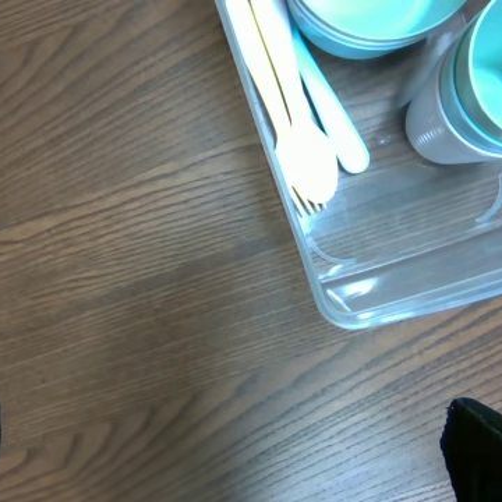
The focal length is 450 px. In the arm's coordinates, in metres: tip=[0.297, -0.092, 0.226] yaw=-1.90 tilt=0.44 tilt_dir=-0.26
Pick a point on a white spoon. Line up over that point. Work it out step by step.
White spoon: at (304, 147)
Where the gripper would land: (234, 293)
Offset right in the image ≈ 0.046 m
Offset up in the image ≈ 0.102 m
Image right, in the arm's axes = (cos(yaw), sin(yaw)) = (cos(-1.90), sin(-1.90)) = (-0.323, -0.946)
Image up, in the arm's axes = (-sin(yaw), cos(yaw)) = (0.946, -0.323)
Move = offset right × image right + offset up × image up = 0.046 × (-0.323, -0.946) + 0.102 × (0.946, -0.323) = (0.082, -0.076) m
Goal = tip + move = (0.297, -0.092) + (0.082, -0.076) = (0.379, -0.168) m
Length of the move = √(0.082² + (-0.076)²) = 0.112 m
Lined up already (within 0.02 m)? 0.112 ≥ 0.02, so no
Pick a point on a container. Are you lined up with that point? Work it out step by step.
Container: at (435, 236)
Where the gripper would land: (234, 293)
Offset right in the image ≈ 0.143 m
Offset up in the image ≈ 0.043 m
Image right, in the arm's axes = (cos(yaw), sin(yaw)) = (cos(-1.90), sin(-1.90)) = (-0.323, -0.946)
Image up, in the arm's axes = (-sin(yaw), cos(yaw)) = (0.946, -0.323)
Move = offset right × image right + offset up × image up = 0.143 × (-0.323, -0.946) + 0.043 × (0.946, -0.323) = (-0.006, -0.149) m
Goal = tip + move = (0.297, -0.092) + (-0.006, -0.149) = (0.291, -0.241) m
Length of the move = √((-0.006)² + (-0.149)²) = 0.149 m
Lined up (within 0.02 m)? 0.149 ≥ 0.02, so no
